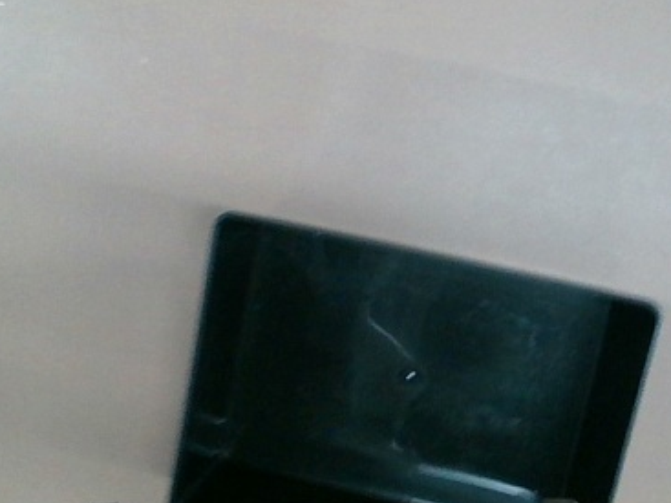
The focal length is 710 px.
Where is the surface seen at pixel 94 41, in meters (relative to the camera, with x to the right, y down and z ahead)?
(-0.205, -0.180, 0.617)

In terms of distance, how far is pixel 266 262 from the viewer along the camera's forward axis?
592mm

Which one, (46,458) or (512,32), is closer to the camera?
(512,32)

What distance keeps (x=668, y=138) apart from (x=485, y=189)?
5.95 inches

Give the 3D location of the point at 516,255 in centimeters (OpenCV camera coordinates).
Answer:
(15.0, 0.3, 57.8)

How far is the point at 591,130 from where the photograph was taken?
0.561 m

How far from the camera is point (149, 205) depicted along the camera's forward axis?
0.626 metres

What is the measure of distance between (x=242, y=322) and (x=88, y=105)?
231mm

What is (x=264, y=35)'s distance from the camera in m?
0.593

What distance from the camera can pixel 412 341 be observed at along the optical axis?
58.9 cm

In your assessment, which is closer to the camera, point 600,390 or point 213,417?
point 600,390

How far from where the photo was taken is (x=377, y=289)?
1.921 ft

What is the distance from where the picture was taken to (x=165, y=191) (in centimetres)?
62.2

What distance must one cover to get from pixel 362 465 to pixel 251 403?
110mm

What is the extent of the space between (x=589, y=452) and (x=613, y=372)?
0.071 metres

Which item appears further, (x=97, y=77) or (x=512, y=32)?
(x=97, y=77)

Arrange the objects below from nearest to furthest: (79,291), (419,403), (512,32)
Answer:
(512,32) < (419,403) < (79,291)

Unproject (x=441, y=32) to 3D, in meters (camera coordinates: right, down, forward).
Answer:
(0.086, -0.178, 0.570)

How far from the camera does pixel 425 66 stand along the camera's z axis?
0.575m

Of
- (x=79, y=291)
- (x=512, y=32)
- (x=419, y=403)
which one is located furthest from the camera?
(x=79, y=291)

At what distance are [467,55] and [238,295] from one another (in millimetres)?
272

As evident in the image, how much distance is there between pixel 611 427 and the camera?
56.2 cm

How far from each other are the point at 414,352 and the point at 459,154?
0.553 ft
